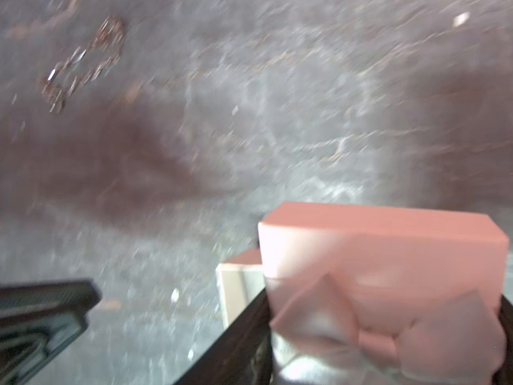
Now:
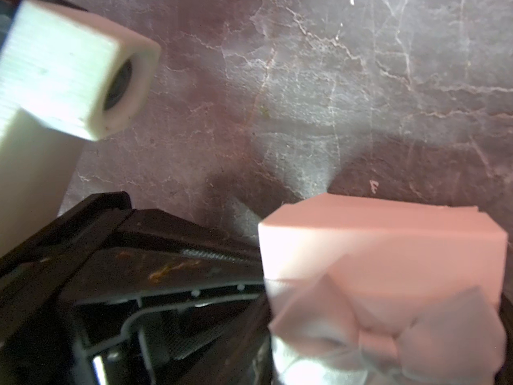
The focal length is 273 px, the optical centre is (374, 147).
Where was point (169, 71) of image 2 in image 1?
[128, 176]
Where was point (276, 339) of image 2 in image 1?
moved
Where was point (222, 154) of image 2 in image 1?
[171, 223]
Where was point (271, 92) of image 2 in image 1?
[197, 174]
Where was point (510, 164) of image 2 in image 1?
[335, 184]
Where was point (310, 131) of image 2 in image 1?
[225, 193]
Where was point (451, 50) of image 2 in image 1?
[292, 127]
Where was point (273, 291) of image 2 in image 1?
moved
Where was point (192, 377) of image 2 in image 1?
on the gripper
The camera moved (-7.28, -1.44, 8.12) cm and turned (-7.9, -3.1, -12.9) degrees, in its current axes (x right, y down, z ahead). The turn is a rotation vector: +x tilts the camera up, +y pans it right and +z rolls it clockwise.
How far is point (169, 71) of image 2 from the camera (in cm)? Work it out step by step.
In image 1: (128, 176)
Lens distortion: small, but non-square pixels can throw off triangulation
Estimated depth ≈ 16.0 cm
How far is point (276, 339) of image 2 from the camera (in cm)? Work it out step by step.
In image 1: it moved, so can't triangulate
Estimated depth ≈ 7.4 cm
